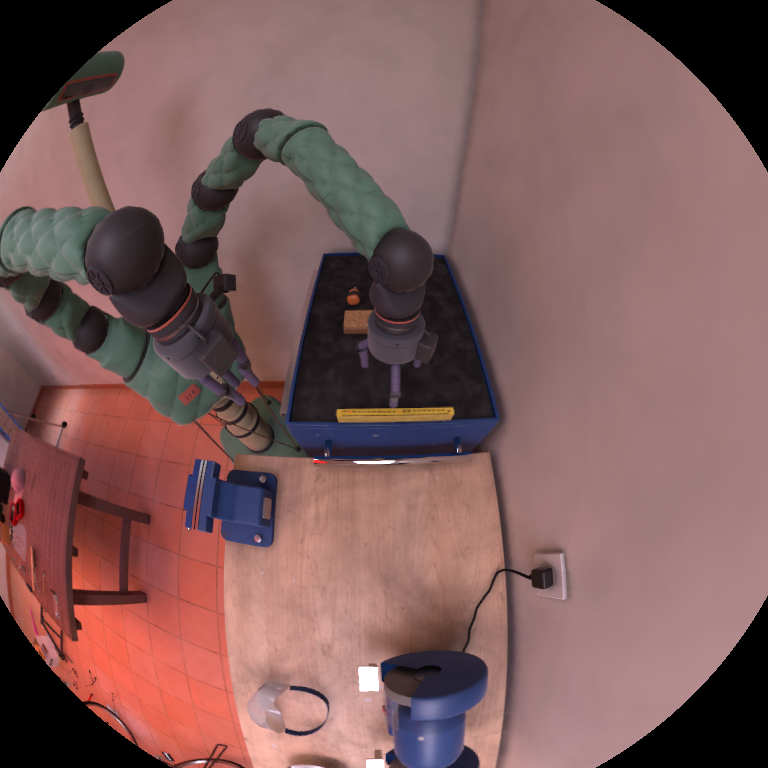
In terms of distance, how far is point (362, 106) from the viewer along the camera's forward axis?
45.9 centimetres

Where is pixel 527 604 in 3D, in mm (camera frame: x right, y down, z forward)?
(281, 431, 334)

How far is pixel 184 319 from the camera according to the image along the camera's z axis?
18.9 centimetres

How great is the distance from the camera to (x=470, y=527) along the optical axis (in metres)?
0.491

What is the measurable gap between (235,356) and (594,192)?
485 millimetres

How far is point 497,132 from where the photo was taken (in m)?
0.379

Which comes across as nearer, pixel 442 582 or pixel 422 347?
pixel 422 347

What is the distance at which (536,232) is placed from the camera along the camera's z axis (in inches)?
14.29

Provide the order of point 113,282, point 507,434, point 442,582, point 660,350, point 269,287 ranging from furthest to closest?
point 269,287 > point 507,434 > point 442,582 > point 660,350 > point 113,282

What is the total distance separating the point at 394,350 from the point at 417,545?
39.8 cm

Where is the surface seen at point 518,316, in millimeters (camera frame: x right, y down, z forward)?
(269, -135, 471)

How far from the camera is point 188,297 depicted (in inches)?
7.42

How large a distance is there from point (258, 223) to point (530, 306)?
0.922 metres

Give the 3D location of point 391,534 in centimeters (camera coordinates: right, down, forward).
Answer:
(1.5, 31.0, 48.4)

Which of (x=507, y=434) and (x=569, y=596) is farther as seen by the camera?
(x=507, y=434)

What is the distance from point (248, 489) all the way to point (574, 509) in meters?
0.575

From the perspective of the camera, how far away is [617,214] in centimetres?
18.0

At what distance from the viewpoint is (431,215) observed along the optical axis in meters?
0.793

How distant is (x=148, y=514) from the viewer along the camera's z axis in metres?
1.098

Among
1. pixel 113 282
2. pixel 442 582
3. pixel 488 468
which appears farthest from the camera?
pixel 488 468

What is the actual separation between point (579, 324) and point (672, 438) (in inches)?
8.12

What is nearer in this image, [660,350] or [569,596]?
[660,350]

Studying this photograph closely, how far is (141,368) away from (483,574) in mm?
943
